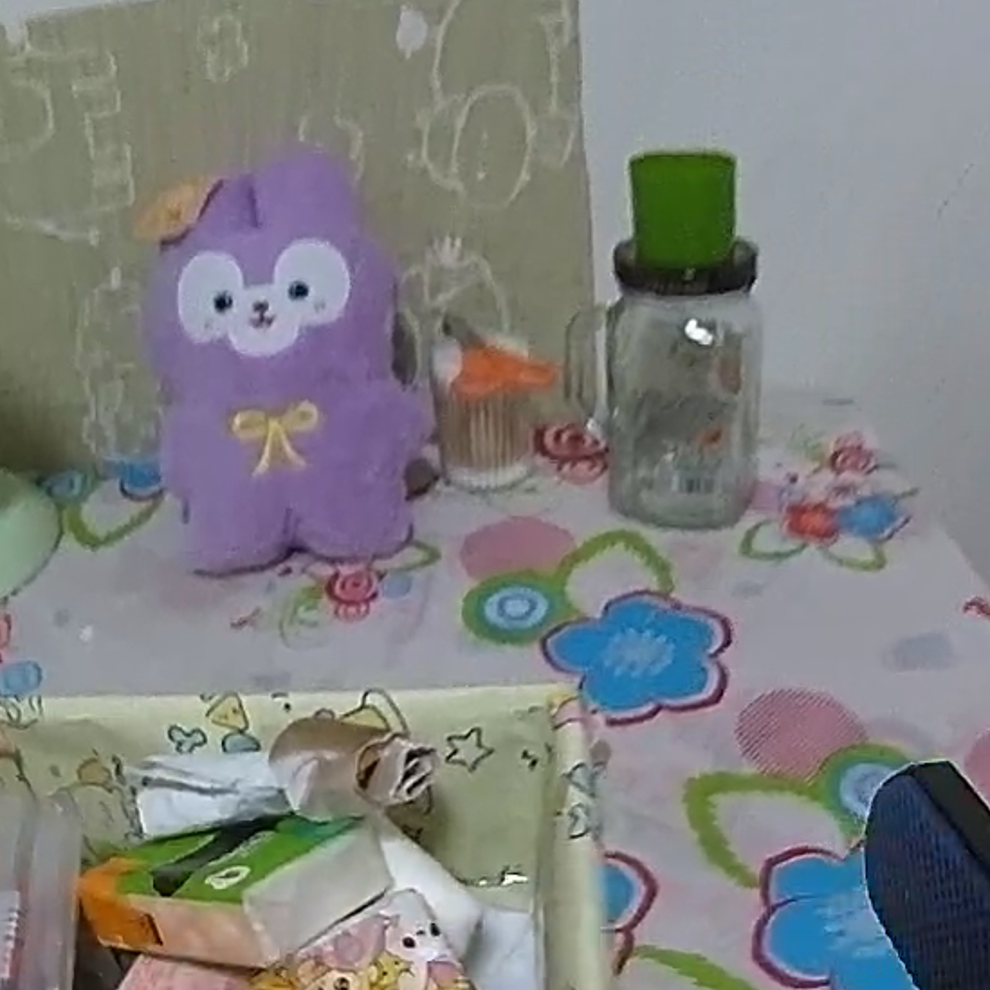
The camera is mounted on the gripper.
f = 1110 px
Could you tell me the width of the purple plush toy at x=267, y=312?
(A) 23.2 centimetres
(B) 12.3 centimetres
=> (B) 12.3 centimetres
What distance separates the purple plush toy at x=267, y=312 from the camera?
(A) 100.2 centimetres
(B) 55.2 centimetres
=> (B) 55.2 centimetres
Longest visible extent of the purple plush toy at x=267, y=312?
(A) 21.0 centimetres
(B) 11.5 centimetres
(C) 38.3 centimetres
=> (A) 21.0 centimetres
